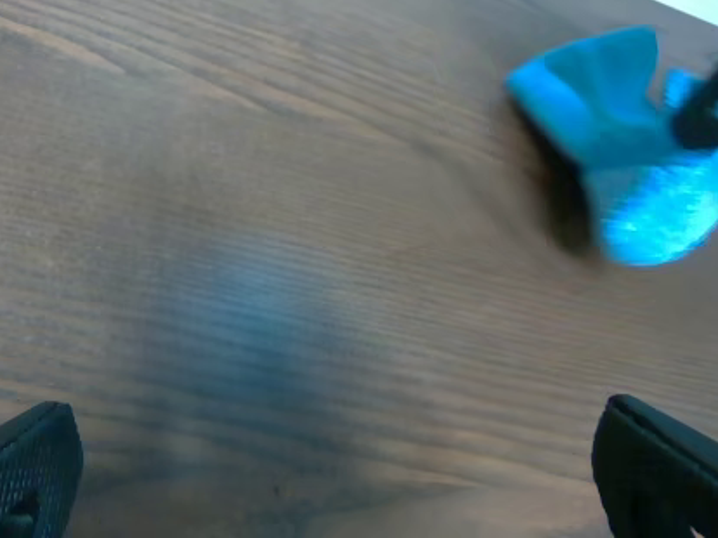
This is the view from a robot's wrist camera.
What's the straight-line gap from fingertip to the blue cloth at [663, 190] in centimeters? Format: JSON Answer: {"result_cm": 22.8}
